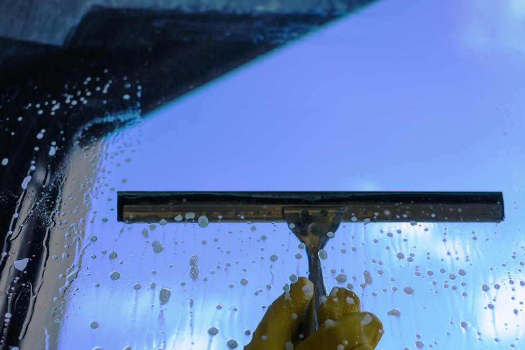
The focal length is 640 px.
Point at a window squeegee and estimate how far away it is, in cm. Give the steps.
Pixel: (310, 214)
Edges: (117, 214), (504, 217)
Apparent span = √((504 - 117)² + (217 - 214)²) = 387 px
True span ≈ 29.0 cm
Distance = focal length × true span / apparent span = 640 × 29.0 / 387 = 48.0 cm
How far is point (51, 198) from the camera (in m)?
0.50
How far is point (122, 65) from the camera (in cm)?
62.5
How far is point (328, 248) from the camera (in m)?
0.48
